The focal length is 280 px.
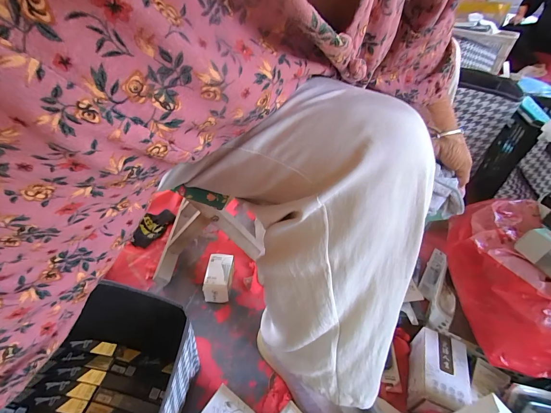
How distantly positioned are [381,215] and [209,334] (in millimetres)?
461

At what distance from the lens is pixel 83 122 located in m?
0.127

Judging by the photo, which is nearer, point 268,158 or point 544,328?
point 268,158

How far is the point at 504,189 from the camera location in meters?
0.777

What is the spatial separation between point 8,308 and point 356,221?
0.236 metres

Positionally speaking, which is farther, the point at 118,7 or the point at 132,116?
the point at 132,116

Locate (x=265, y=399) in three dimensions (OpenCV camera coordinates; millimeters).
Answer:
(-17, 309, 452)

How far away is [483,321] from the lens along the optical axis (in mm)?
424

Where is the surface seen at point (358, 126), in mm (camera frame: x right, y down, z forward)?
(51, -49, 173)

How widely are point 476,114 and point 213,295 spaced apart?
2.502 feet

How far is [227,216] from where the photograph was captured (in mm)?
554

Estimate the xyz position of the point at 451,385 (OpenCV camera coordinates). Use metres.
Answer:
(0.266, 0.271, 0.428)

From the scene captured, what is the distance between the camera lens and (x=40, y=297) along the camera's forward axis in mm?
200

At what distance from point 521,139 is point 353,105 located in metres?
0.882

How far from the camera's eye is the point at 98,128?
133mm

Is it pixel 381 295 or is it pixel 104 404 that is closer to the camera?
pixel 381 295

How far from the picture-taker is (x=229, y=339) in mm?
521

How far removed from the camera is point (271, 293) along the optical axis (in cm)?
29.1

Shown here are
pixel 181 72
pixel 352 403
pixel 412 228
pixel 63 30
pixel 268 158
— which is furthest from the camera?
pixel 352 403

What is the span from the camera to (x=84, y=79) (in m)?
0.121

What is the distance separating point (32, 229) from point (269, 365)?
0.431 meters

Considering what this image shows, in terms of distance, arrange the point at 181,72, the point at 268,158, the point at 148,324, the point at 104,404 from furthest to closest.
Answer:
the point at 148,324 > the point at 104,404 > the point at 268,158 > the point at 181,72

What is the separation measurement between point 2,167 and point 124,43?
84 mm
